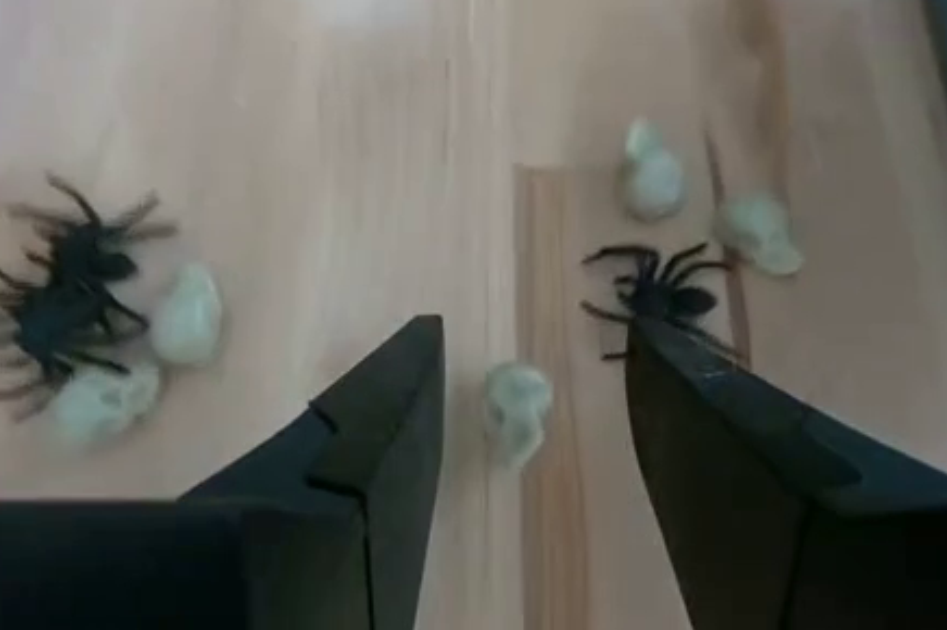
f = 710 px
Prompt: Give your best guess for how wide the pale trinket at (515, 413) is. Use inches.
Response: about 0.4 in

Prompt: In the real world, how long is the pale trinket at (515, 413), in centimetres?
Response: about 1.9 cm

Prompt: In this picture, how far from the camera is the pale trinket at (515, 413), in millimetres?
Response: about 131 mm

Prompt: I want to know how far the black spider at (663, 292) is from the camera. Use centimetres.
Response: about 14.1 cm

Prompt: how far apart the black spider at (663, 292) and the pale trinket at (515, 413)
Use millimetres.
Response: about 38 mm

